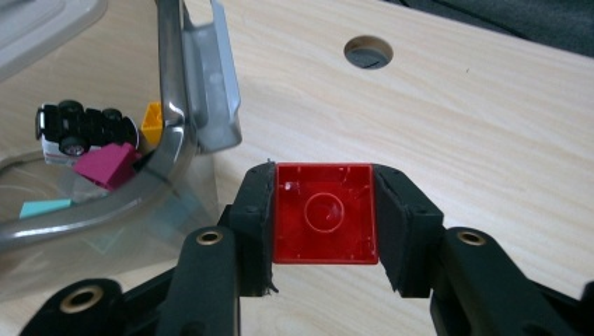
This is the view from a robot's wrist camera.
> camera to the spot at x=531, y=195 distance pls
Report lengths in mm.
234 mm.
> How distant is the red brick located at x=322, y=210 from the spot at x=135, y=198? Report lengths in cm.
6.4 cm.
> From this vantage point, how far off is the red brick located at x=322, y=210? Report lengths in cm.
9.6 cm.
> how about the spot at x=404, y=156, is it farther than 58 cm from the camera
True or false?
False.
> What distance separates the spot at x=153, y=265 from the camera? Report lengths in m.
0.220 m.
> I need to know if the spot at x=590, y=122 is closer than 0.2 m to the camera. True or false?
False.
